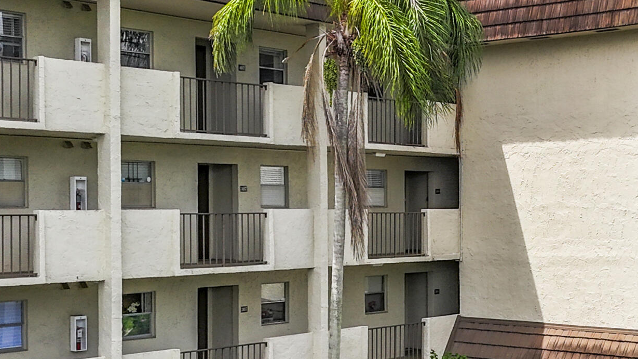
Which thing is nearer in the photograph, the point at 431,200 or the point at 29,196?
the point at 29,196

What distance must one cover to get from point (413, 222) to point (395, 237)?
0.91 meters

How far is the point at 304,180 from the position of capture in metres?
23.9

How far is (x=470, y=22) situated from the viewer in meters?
21.1

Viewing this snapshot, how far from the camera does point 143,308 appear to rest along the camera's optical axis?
2210 centimetres

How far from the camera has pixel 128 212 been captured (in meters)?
20.1

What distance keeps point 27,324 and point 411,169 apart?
10412mm

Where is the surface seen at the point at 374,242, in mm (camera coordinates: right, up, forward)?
(1292, -1471, 24017)

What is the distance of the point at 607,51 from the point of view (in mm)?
23235

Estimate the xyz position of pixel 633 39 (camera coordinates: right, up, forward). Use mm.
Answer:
(7103, 3212, 22789)

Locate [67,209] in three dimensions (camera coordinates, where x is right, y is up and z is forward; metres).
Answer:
(-4.81, -0.61, 21.16)

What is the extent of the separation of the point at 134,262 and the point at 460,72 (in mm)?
7543

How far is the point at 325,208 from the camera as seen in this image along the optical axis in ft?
73.9

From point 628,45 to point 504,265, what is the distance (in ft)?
20.1

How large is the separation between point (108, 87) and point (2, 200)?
2998mm

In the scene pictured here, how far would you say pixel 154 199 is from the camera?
22.3m

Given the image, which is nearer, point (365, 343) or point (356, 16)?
point (356, 16)

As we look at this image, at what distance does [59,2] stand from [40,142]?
2.70 metres

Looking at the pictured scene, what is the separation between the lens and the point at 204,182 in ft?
76.3

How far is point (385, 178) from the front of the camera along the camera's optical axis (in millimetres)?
26050

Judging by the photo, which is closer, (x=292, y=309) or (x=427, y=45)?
(x=427, y=45)
